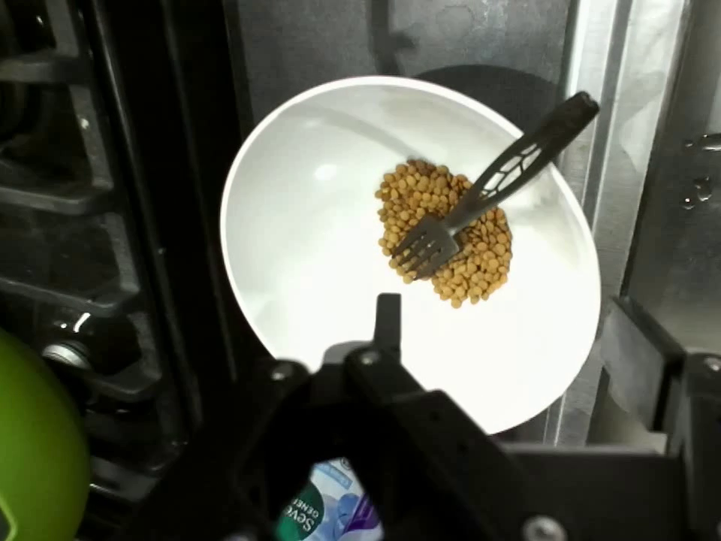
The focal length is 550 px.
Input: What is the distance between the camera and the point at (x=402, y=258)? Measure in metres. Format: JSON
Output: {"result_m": 0.296}
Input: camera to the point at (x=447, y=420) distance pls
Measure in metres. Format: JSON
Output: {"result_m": 0.092}
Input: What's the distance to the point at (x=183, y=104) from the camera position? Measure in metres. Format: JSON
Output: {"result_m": 0.290}
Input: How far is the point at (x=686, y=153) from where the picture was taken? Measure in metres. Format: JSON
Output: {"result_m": 0.348}
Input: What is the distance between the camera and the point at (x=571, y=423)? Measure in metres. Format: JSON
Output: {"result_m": 0.323}
